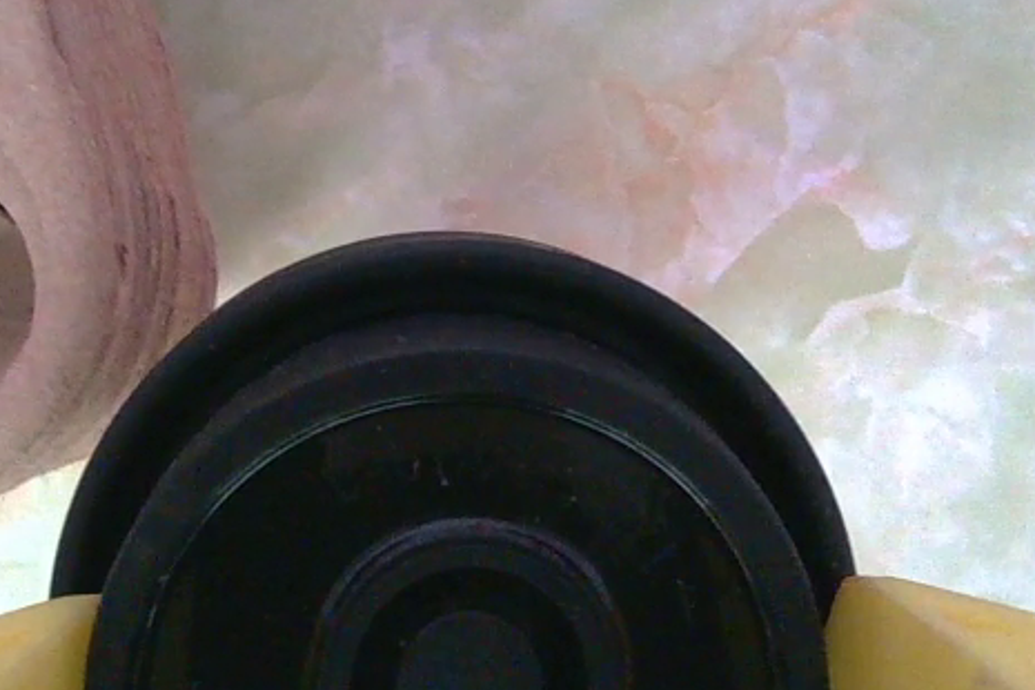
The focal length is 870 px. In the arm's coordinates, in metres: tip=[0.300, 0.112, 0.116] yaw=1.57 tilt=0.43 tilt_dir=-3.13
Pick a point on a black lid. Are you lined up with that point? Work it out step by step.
Black lid: pixel (486, 546)
Where the gripper would land: (481, 630)
Gap right in the picture ≈ 0.001 m
Gap up in the picture ≈ 0.012 m
Picture right, in the arm's axes = (cos(yaw), sin(yaw)) = (cos(1.57), sin(1.57)) = (0.001, 1.000)
Picture up, in the arm's axes = (-sin(yaw), cos(yaw)) = (-1.000, 0.001)
Move = gap right · picture right + gap up · picture up = 0.001 · (0.001, 1.000) + 0.012 · (-1.000, 0.001) = (-0.012, 0.001) m
Target = tip + move = (0.300, 0.112) + (-0.012, 0.001) = (0.288, 0.113) m
Distance to move = √((-0.012)² + 0.001²) = 0.012 m
Lined up (within 0.02 m)? 0.012 < 0.02, so yes
